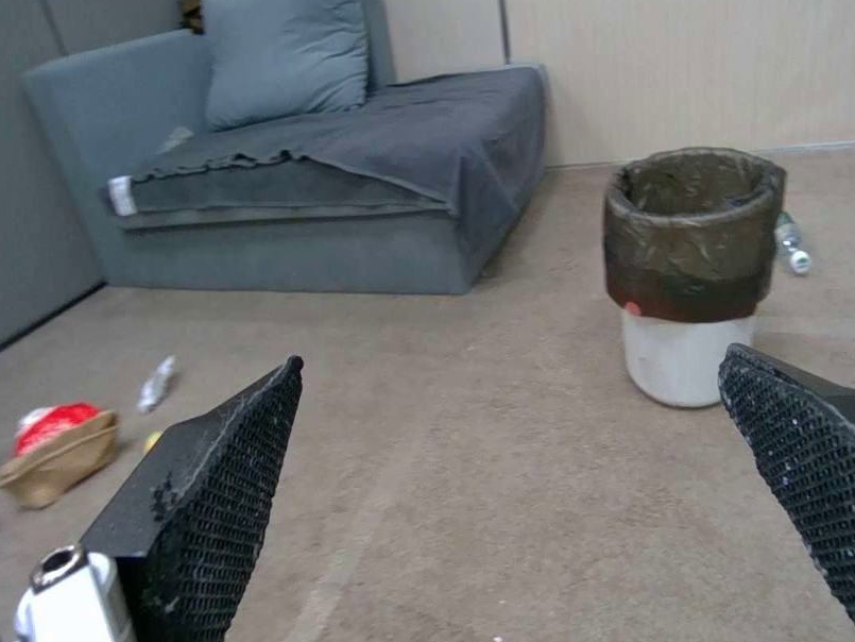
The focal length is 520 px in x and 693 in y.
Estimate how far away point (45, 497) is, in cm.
85.8
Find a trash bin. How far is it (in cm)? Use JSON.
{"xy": [711, 241], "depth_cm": 69.6}
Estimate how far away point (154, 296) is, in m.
1.575
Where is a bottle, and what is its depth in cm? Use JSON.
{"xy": [799, 255], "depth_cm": 103.1}
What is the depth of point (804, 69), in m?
1.458
